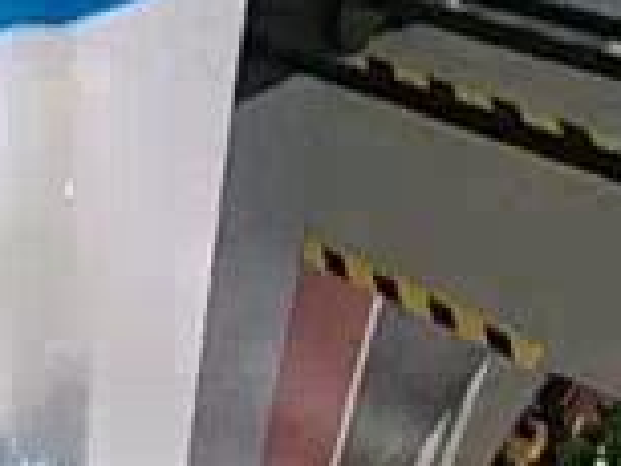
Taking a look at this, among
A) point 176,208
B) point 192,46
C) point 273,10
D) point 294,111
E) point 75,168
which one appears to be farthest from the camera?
point 294,111

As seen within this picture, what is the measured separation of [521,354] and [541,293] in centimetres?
21.5

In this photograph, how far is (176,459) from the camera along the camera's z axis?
0.763 meters

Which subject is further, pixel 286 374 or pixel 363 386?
pixel 363 386

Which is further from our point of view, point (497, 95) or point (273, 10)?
point (497, 95)

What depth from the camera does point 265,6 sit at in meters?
2.128

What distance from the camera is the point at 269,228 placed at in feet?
8.790

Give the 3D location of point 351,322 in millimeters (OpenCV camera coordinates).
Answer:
(156, 379, 3773)

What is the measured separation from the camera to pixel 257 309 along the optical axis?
9.391 ft

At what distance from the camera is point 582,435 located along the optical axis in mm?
11144

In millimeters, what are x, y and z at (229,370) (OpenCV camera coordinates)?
(-275, 455, 2881)

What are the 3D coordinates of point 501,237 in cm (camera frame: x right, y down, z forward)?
(52.0, 1.2, 255.0)

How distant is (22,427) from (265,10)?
5.690ft

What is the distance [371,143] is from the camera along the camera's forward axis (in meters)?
2.650

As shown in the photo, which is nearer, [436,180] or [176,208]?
[176,208]

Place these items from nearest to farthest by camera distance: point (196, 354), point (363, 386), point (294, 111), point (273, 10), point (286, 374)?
point (196, 354) → point (273, 10) → point (294, 111) → point (286, 374) → point (363, 386)

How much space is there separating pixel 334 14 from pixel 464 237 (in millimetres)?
736

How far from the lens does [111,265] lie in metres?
0.550

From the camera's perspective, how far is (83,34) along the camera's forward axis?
43.8cm

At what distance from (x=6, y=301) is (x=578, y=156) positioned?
129.0cm

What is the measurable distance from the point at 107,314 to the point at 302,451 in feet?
11.488

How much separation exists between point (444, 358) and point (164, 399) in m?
5.199

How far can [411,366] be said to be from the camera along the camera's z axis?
16.799ft
